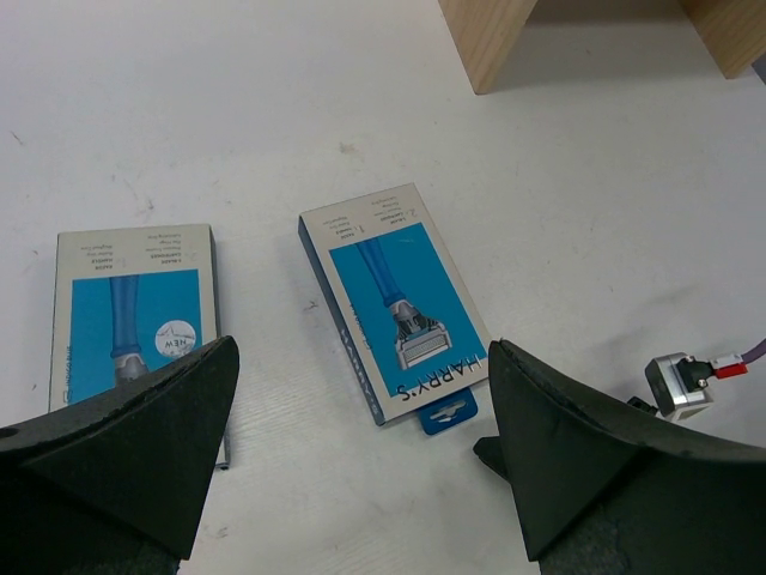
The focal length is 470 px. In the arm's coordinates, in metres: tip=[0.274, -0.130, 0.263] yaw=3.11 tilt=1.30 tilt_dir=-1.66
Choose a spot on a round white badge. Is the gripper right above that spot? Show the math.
Round white badge: at (174, 340)
Going straight down, the gripper lands at: (314, 434)
Gap right in the image ≈ -0.109 m
Gap up in the image ≈ 0.059 m
Image right, in the arm's axes = (cos(yaw), sin(yaw)) = (cos(3.11), sin(3.11)) = (-1.000, 0.032)
Image up, in the arm's axes = (-sin(yaw), cos(yaw)) = (-0.032, -1.000)
Move = gap right × image right + gap up × image up = -0.109 × (-1.000, 0.032) + 0.059 × (-0.032, -1.000) = (0.107, -0.062) m
Target = tip + move = (0.274, -0.130) + (0.107, -0.062) = (0.381, -0.192) m
Length of the move = √(0.107² + (-0.062)²) = 0.124 m
Lined up (within 0.02 m)? 0.124 ≥ 0.02, so no
